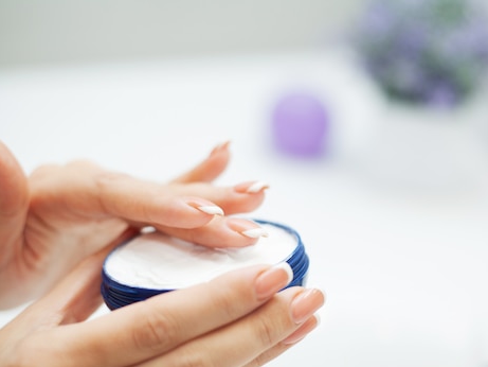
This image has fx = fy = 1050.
Actual length of the moisturizer container, please. A rough figure will do. Write numbers in words. Three inches
If I'm looking through this camera, how far away is the moisturizer container? A rough figure will do. Write numbers in words. Fifteen inches
